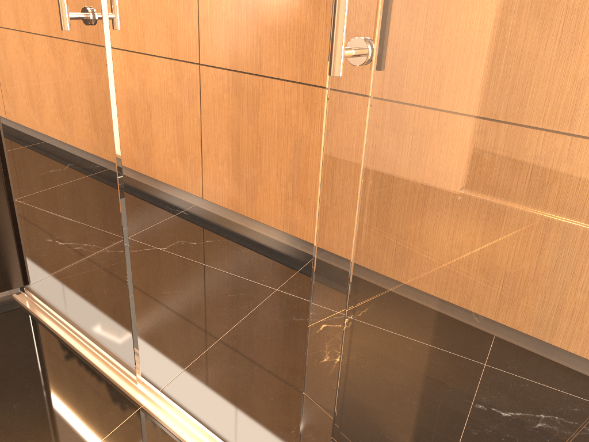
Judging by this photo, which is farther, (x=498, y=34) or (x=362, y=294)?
(x=362, y=294)

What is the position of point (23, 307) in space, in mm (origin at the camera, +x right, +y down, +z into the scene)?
(-1207, 383, 2271)

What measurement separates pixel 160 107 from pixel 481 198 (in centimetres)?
283

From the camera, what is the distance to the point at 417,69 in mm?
791

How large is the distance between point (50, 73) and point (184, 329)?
3.71 feet

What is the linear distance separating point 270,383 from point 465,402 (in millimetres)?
1109

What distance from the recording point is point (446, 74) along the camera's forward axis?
0.77 meters

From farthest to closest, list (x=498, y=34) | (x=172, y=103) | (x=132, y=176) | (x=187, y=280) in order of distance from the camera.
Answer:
(x=132, y=176)
(x=172, y=103)
(x=187, y=280)
(x=498, y=34)

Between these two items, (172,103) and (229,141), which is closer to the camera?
(229,141)

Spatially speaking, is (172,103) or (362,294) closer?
(362,294)

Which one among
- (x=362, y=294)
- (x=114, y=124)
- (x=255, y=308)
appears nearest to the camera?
(x=362, y=294)

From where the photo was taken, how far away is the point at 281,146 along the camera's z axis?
106 inches

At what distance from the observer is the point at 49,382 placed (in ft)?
6.09

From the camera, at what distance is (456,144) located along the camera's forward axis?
79 cm

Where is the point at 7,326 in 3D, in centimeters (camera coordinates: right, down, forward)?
(-120, 44, 214)

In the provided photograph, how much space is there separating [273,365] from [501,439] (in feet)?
4.00

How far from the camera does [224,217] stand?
326 cm

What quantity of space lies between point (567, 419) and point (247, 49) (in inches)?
91.2

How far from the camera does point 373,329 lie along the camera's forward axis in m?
1.00

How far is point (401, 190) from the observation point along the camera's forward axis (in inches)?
34.4

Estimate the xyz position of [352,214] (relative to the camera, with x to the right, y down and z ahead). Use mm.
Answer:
(113, -12, 991)

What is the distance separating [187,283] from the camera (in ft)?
8.27

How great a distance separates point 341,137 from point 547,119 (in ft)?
1.20
